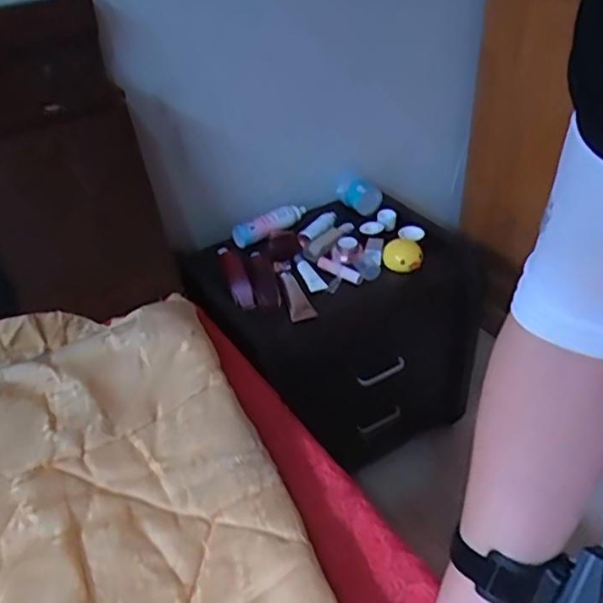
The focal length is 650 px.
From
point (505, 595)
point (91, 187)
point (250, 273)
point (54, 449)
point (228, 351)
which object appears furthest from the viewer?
point (250, 273)

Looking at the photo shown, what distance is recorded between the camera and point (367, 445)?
129.7 centimetres

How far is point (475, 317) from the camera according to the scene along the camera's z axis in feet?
4.202

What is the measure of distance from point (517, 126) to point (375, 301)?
51.2 cm

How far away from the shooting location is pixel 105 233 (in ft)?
3.699

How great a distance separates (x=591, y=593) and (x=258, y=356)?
65.6cm

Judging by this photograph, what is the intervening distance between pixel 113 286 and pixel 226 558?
28.58 inches

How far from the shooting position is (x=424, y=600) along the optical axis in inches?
25.19

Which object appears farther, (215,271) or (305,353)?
(215,271)

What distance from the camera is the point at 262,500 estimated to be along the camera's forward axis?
68.8 centimetres

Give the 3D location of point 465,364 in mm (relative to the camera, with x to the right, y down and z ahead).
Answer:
(332, 128, 1308)

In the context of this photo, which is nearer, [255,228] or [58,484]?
[58,484]

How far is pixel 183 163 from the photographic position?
1.281 m

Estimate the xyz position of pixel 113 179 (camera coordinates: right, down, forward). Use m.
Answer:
(-0.306, -0.198, 1.057)

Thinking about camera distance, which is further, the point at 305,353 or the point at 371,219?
the point at 371,219

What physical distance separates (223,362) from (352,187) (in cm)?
63.2

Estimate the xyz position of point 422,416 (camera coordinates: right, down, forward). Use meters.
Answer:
(0.250, 0.238, 1.338)

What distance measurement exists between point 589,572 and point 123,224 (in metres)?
0.934

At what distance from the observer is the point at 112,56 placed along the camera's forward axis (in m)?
0.928

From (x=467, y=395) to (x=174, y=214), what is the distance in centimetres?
71.4

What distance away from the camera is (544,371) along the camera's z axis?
412 mm

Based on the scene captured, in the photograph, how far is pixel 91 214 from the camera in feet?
3.492

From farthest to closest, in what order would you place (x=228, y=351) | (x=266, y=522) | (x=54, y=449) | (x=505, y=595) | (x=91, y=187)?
(x=91, y=187), (x=228, y=351), (x=54, y=449), (x=266, y=522), (x=505, y=595)
